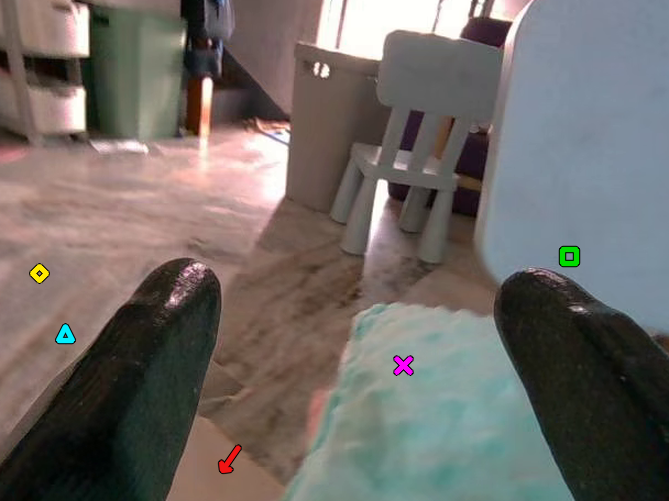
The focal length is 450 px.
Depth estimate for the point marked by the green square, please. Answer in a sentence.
The camera is separated from the point marked by the green square by 27.8 centimeters.
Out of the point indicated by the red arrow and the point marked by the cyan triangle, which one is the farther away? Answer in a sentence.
Comparing how far the point indicated by the red arrow and the point marked by the cyan triangle are from the camera, the farther is the point marked by the cyan triangle.
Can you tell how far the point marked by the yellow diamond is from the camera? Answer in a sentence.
Relative to the camera, the point marked by the yellow diamond sits at a depth of 104.9 centimeters.
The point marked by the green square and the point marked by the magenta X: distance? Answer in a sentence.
The Euclidean distance from the point marked by the green square to the point marked by the magenta X measures 15.3 centimeters.
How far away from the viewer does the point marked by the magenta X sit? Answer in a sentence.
The point marked by the magenta X has a depth from the camera of 19.1 centimeters.
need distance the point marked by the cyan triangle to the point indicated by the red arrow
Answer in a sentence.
From the point marked by the cyan triangle to the point indicated by the red arrow it is 44.8 centimeters.
